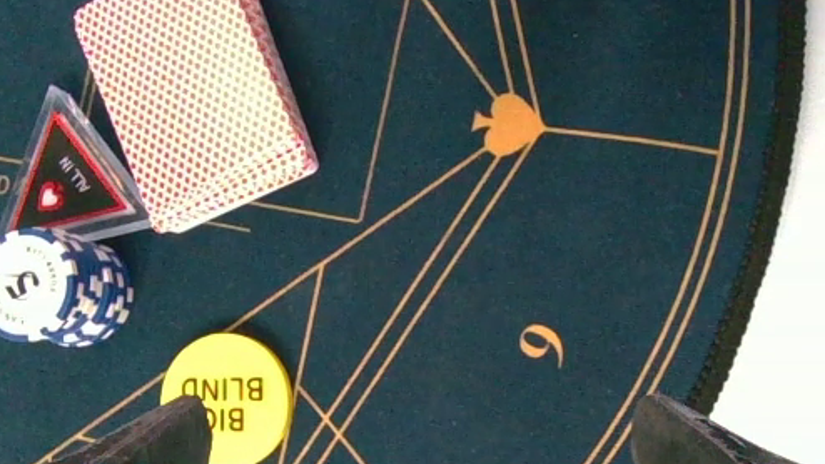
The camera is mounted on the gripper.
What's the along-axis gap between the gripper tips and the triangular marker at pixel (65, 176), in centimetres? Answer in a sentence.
In the gripper's forward direction, the gap from the tips to the triangular marker at pixel (65, 176) measures 14.0 centimetres.
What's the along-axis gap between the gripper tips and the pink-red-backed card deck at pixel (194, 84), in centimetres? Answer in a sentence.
In the gripper's forward direction, the gap from the tips to the pink-red-backed card deck at pixel (194, 84) measures 15.3 centimetres.
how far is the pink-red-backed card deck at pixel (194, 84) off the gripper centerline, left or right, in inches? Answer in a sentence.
The sideways correction needed to align the end effector with the pink-red-backed card deck at pixel (194, 84) is 3.2 inches left.
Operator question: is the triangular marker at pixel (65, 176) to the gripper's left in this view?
yes
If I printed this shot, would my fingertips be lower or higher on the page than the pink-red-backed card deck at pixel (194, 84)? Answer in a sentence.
In the shot, the fingertips appear lower than the pink-red-backed card deck at pixel (194, 84).
